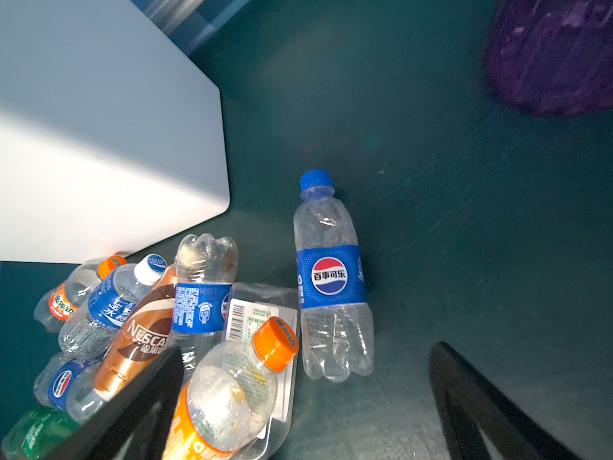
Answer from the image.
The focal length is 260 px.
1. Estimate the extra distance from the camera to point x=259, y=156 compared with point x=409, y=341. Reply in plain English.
I'd say 104 mm.
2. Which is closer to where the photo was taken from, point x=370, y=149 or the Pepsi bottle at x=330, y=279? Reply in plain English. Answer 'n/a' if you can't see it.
The closer one is the Pepsi bottle at x=330, y=279.
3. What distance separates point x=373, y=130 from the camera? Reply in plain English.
Approximately 260 mm.
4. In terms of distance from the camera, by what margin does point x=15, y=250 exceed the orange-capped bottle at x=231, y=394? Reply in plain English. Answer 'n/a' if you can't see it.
by 104 mm
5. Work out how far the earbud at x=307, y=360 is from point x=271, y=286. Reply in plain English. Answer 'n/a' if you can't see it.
n/a
